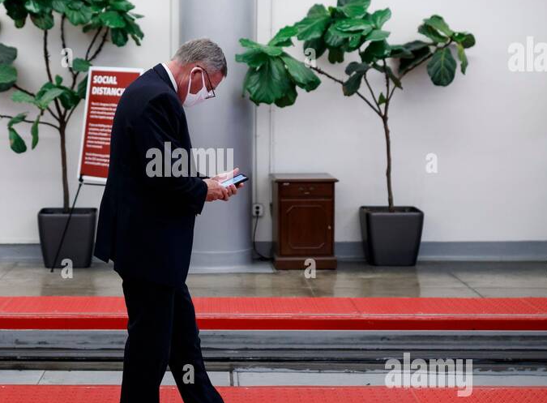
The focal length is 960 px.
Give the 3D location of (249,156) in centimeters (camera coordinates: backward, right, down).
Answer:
(-812, -21, -38)

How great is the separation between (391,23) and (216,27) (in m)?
1.59

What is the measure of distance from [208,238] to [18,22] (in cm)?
233

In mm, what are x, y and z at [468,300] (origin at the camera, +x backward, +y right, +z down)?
(-6739, 1333, 678)

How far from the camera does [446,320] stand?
240 inches

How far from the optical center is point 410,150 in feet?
27.9

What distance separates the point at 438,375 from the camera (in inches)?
213

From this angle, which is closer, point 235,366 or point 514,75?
point 235,366

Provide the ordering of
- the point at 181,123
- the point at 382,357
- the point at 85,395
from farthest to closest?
the point at 382,357 > the point at 85,395 > the point at 181,123

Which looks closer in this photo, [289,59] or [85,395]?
[85,395]

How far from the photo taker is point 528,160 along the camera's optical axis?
8.64 m

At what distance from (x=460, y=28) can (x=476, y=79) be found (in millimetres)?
461

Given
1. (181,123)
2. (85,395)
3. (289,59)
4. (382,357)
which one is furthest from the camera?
(289,59)

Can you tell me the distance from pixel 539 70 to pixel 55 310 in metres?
4.80

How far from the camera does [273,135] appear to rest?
8399 millimetres

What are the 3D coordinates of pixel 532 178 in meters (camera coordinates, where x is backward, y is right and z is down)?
(-8.64, 2.25, -0.20)

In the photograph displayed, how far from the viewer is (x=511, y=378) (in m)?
5.45

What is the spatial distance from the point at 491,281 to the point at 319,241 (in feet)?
4.52

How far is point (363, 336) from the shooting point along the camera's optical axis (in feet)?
19.6

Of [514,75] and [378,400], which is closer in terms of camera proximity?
[378,400]

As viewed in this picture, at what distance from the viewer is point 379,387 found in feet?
16.8

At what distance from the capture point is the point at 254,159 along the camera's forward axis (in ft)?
27.5

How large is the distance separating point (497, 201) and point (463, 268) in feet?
2.83
